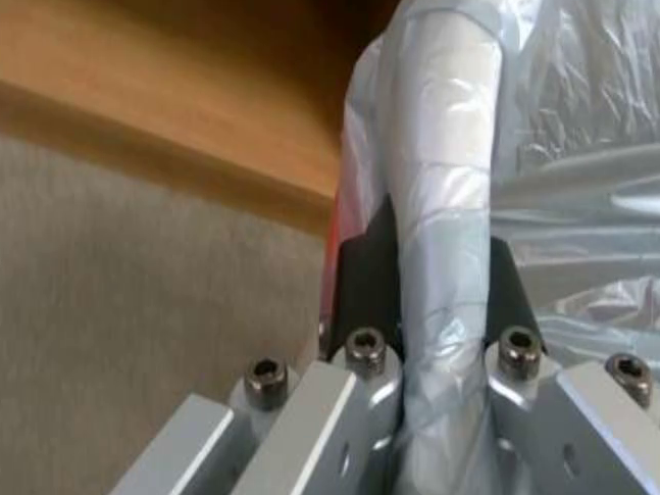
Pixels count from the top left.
Judging by depth only, is the point at (252, 205) nearer to the viewer than the point at (2, 329)? Yes or no? -> no
Need depth of the point at (192, 276) from the camera. Roughly is fine. Write numbers in words. -> forty-two centimetres
Estimate depth: the point at (199, 108). Roughly is fine. Write numbers in words. -> forty centimetres
